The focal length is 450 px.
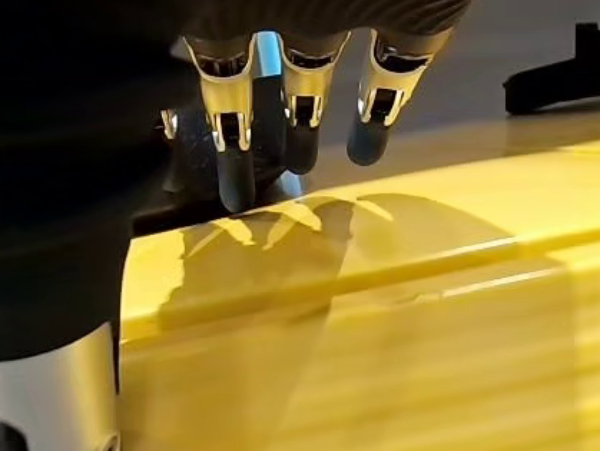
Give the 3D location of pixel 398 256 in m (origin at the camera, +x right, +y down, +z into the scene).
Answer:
(0.024, 0.008, 0.109)

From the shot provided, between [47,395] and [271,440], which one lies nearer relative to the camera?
[47,395]

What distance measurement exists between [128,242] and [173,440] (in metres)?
0.06

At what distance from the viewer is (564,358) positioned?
0.363 feet

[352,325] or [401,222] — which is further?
[401,222]

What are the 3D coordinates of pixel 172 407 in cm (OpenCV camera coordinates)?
(-2.9, 4.1, 9.9)

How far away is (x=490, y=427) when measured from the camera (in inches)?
4.44

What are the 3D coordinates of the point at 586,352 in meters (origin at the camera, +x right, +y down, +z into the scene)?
(0.068, 0.031, 0.111)

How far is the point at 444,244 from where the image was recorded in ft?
0.37

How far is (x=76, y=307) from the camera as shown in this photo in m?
0.06

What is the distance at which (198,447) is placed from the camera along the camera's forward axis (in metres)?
0.10

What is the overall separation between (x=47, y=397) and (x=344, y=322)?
0.06m

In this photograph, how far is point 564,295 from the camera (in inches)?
4.17

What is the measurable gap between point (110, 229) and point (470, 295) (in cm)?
7.8

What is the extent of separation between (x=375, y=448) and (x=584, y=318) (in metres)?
0.06

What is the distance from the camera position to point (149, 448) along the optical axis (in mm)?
101

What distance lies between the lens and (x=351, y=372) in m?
0.10

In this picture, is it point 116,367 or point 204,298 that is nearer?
point 116,367

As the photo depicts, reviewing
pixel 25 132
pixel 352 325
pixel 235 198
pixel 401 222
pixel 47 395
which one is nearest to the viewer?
pixel 25 132

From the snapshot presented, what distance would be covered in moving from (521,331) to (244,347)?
2.53 inches

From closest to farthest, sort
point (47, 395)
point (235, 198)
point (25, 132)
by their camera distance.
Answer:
point (25, 132)
point (47, 395)
point (235, 198)

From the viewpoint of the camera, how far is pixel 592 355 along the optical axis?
0.11 metres

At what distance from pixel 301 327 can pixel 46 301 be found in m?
0.05
